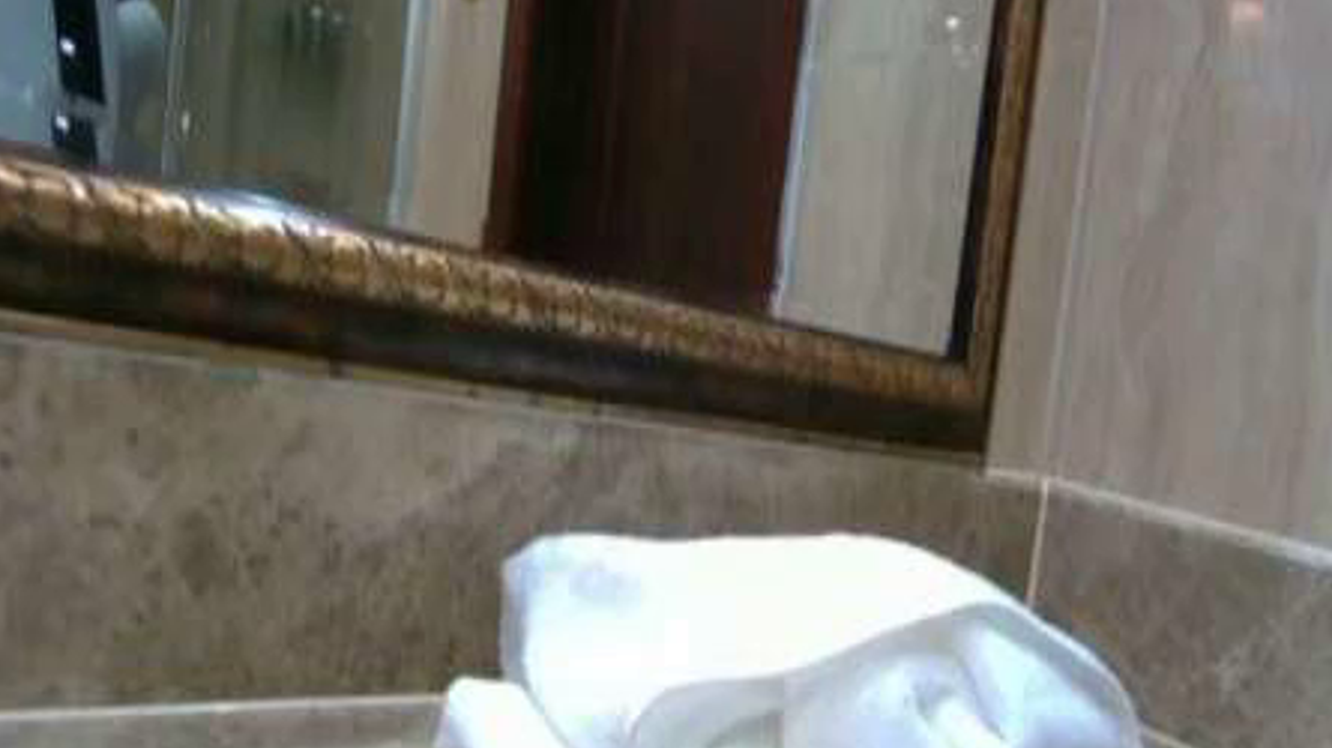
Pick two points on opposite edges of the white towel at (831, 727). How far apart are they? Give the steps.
Real span ≈ 26.7 cm
Edges: (441, 727), (1135, 727)
Span in the image = 1135 − 441 = 694 px
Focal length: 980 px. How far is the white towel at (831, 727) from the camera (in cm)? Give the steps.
Distance = focal length × real span / span in the image = 980 × 26.7 / 694 = 37.7 cm
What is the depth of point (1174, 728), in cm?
62.7
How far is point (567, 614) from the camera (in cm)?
40.4
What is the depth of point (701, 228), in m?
1.218
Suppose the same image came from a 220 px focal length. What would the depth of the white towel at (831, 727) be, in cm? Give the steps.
Distance = focal length × real span / span in the image = 220 × 26.7 / 694 = 8.5 cm
